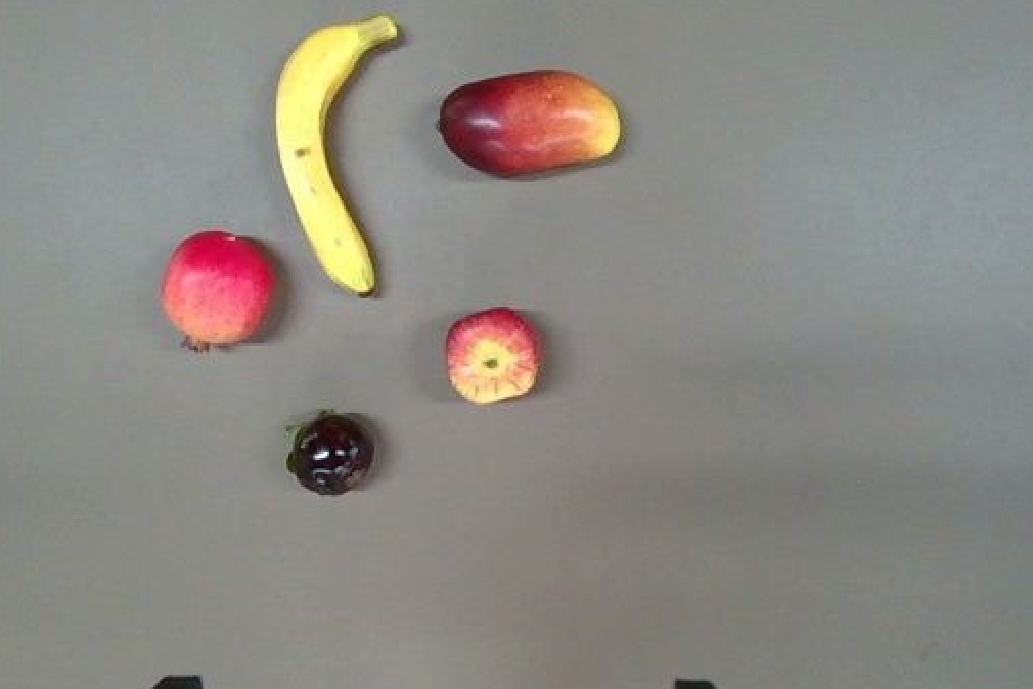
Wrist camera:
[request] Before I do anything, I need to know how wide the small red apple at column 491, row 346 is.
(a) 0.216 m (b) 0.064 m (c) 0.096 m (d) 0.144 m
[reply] (b)
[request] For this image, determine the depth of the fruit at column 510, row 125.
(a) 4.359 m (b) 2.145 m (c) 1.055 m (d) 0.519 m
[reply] (d)
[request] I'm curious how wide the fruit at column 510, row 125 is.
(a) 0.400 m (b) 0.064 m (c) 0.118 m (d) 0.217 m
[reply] (b)
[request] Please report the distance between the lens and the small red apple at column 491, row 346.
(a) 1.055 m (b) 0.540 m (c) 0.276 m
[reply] (b)
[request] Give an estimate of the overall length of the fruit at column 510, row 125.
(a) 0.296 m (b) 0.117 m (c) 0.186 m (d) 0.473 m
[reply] (b)
